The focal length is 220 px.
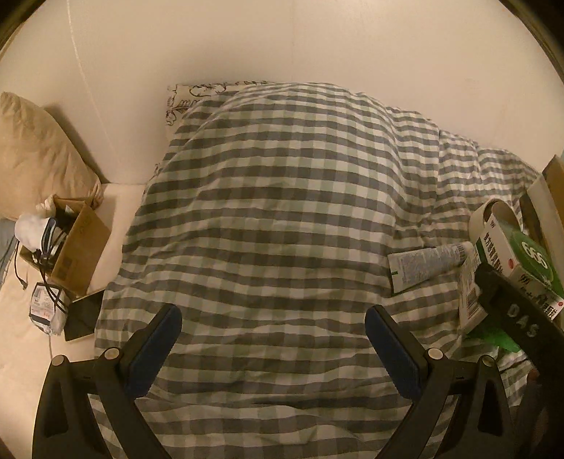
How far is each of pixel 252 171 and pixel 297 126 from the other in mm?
57

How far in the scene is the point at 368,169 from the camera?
17.6 centimetres

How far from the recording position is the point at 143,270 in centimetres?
15.9

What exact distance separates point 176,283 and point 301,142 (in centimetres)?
14.7

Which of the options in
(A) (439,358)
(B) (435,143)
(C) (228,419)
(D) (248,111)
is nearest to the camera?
(A) (439,358)

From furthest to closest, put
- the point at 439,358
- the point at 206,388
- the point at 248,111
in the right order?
the point at 248,111 > the point at 206,388 > the point at 439,358

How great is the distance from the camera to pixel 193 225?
0.554ft

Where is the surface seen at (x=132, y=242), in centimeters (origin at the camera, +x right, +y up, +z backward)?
(-13.8, -1.0, -17.3)

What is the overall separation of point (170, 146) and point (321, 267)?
20.3 cm

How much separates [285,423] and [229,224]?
0.449 ft

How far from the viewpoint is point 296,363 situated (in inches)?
4.55

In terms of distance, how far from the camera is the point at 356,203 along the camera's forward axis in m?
0.170

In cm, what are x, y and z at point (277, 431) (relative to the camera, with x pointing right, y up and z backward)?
(-0.1, -9.9, -7.6)

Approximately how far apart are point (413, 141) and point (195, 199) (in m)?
0.246

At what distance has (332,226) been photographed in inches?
6.52

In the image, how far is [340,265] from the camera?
161mm

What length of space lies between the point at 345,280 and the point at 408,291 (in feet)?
0.195

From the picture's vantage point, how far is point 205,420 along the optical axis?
0.077 m

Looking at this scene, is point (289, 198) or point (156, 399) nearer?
point (156, 399)

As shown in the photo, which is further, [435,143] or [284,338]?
[435,143]

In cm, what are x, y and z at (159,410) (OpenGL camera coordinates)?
(-6.7, -9.9, -7.9)

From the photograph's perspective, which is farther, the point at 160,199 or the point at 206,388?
the point at 160,199

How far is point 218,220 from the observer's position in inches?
6.46
